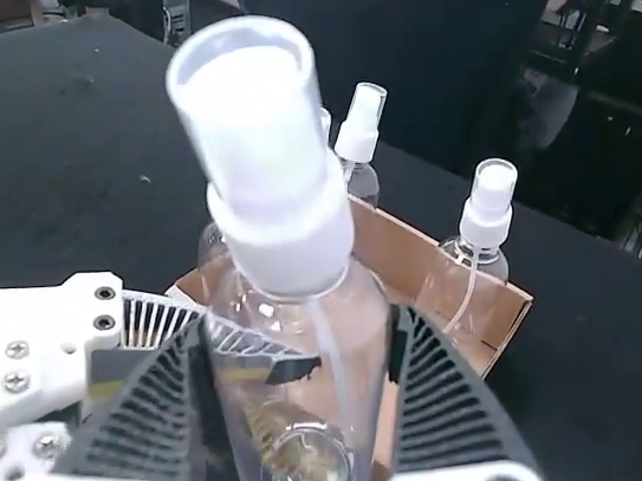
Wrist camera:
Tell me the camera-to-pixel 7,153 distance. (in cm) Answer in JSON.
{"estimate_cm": 46.7}

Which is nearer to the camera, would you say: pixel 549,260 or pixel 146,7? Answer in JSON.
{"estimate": "pixel 549,260"}

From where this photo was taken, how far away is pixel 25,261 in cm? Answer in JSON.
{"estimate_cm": 37.9}

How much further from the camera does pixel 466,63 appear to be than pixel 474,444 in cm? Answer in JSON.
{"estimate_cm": 57.2}

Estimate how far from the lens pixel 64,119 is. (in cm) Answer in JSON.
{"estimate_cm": 50.9}

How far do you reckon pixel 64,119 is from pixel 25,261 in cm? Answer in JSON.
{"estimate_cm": 18.5}

